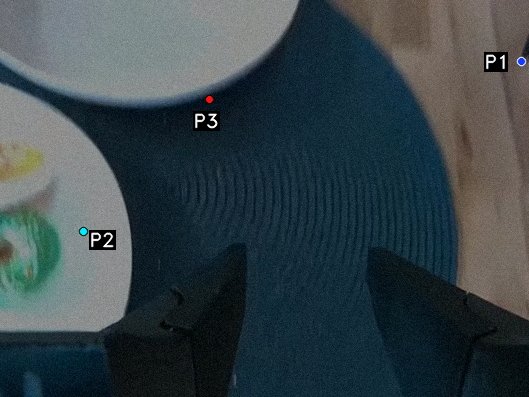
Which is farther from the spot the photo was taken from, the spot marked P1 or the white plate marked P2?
The spot marked P1

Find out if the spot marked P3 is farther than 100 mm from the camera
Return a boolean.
True

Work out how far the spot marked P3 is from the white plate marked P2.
105 mm

